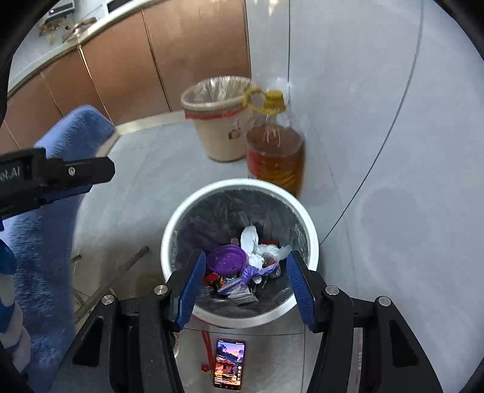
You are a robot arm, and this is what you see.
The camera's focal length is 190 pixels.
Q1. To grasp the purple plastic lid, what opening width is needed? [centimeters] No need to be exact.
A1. 8 cm

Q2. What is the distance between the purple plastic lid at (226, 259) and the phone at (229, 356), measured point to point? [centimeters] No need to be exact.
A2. 27 cm

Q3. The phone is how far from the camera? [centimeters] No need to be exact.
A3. 37 cm

